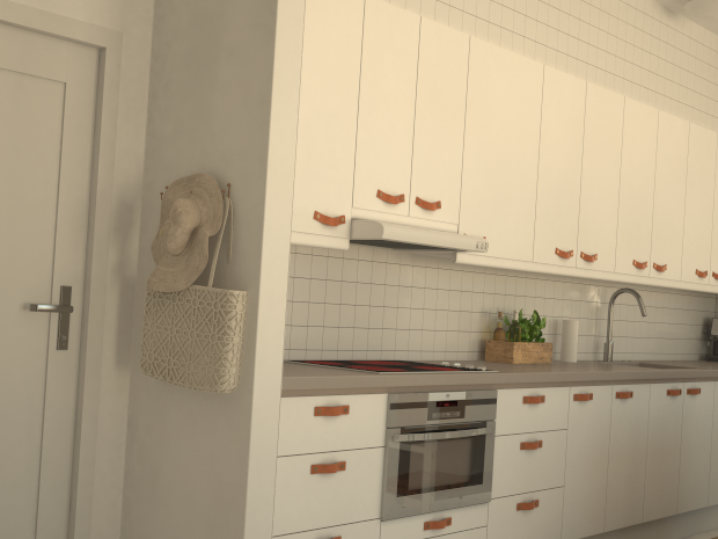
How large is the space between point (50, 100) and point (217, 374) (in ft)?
3.42

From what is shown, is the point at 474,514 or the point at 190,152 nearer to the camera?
the point at 190,152

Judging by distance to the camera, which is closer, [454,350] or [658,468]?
[454,350]

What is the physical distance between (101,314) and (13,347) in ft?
1.05

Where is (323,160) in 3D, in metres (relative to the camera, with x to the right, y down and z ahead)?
(-0.13, -0.39, 3.70)

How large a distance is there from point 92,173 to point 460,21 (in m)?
1.77

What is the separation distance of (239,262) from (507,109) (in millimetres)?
1906

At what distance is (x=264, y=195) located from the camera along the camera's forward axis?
122 inches

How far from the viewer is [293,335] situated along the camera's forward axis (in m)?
4.09

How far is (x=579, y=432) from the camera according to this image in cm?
472

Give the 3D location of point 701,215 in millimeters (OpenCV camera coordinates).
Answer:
(2001, -319, 6213)

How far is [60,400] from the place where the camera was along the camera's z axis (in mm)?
3295

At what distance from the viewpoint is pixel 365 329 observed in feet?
14.5

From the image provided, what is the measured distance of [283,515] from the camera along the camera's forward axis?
10.7 feet

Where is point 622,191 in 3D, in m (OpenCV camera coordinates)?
(1.36, -0.40, 5.45)

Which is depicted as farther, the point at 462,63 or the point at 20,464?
the point at 462,63

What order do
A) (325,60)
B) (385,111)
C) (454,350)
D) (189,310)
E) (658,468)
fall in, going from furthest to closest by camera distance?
(658,468) → (454,350) → (385,111) → (325,60) → (189,310)

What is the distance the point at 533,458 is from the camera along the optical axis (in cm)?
442

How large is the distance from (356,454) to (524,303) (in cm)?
210

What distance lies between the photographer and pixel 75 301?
3.33 meters

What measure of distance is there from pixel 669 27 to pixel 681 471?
2416 millimetres

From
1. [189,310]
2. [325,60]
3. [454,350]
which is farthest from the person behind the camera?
[454,350]

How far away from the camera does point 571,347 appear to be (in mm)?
5529
